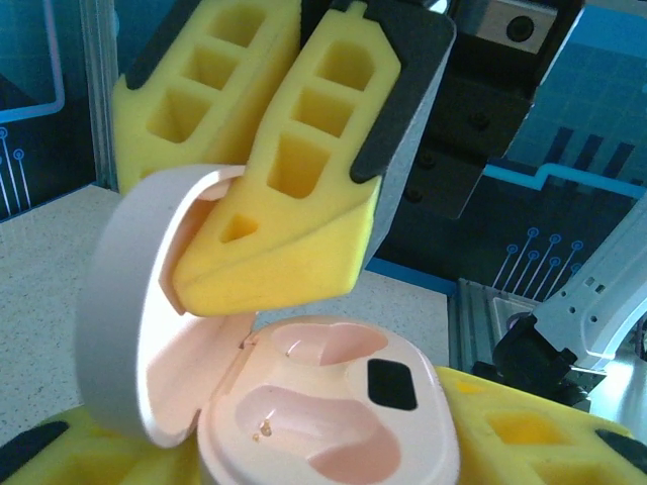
the point at (512,241) range from camera ... 67.1cm
the point at (537,345)/the point at (295,230) farther from lens ... the point at (537,345)
the point at (256,149) depth (from camera) ... 6.9cm
sensor-to-point at (539,136) distance ... 59.3cm
line length the point at (512,241) to the point at (537,345) ... 34.0cm
